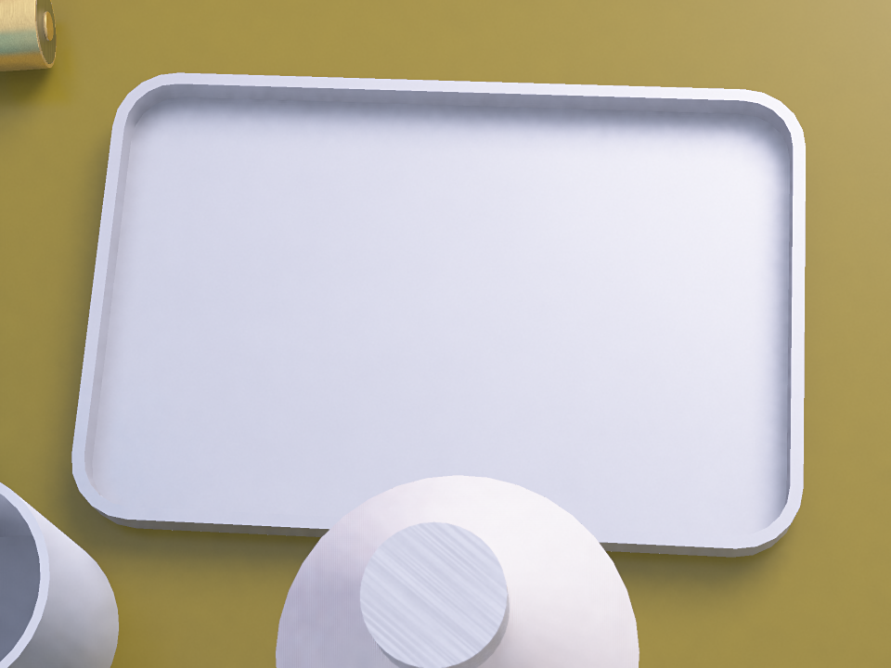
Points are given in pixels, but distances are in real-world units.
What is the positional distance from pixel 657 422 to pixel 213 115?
8.43 inches

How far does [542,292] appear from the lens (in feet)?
2.426

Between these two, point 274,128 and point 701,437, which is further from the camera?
point 274,128

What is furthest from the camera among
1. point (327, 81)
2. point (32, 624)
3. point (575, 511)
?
point (327, 81)

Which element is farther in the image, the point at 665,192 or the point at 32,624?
the point at 665,192

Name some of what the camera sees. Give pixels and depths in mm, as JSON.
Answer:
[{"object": "tray", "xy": [448, 305], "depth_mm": 740}]

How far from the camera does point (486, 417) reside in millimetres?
726

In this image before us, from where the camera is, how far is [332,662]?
440mm

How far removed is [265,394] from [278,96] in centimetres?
12.2

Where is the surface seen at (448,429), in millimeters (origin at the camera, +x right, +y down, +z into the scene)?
(1, 35, 725)

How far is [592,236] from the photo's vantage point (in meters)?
0.745

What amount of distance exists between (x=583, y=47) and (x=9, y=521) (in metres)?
0.288

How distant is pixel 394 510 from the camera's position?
462mm

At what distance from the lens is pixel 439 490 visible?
471mm

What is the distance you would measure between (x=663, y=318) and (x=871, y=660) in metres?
0.146

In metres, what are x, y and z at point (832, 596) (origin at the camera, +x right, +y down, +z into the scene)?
(0.139, 0.094, 0.700)

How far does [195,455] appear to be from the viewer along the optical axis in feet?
2.391

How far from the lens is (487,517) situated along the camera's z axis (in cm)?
45.0
